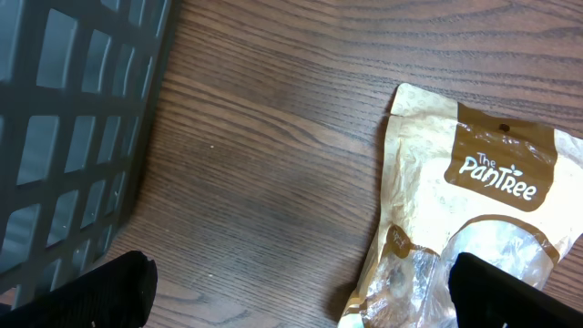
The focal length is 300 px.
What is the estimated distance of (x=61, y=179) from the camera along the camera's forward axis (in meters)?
0.125

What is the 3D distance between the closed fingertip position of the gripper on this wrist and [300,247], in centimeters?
14.3

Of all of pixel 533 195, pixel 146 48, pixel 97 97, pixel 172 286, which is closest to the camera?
pixel 97 97

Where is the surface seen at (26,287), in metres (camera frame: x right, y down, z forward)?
(-0.114, 0.052, 0.126)

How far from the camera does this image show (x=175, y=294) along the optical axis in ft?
0.807

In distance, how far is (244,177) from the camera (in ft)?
0.754

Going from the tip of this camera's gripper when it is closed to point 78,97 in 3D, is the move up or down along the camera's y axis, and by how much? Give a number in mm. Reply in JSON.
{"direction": "up", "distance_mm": 62}

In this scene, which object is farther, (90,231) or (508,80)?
(508,80)

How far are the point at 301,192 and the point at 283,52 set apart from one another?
0.105m

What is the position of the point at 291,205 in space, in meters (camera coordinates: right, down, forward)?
(0.000, 0.031, 0.230)

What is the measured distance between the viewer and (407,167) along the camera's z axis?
195 millimetres

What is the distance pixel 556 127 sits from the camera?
8.36 inches

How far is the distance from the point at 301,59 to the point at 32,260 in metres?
0.190

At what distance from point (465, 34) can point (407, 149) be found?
0.096 metres

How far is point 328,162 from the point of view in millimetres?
225

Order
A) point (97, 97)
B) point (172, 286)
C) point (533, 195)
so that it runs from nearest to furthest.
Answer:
point (97, 97) < point (533, 195) < point (172, 286)

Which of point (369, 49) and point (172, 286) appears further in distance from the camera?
point (172, 286)

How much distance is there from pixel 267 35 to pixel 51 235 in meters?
0.177

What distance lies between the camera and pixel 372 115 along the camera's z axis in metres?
0.219

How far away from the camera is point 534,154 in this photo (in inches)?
7.68

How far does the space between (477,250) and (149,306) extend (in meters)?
0.206

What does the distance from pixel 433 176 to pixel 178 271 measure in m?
0.208

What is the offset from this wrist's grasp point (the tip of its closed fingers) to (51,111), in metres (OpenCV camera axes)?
(-0.088, -0.053, 0.013)

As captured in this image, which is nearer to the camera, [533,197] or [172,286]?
[533,197]

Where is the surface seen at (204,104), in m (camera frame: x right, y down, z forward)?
(-0.067, -0.046, 0.224)

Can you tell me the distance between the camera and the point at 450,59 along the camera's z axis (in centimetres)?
21.1

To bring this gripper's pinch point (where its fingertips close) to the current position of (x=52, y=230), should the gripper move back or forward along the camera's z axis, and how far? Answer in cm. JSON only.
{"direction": "forward", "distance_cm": 3.5}
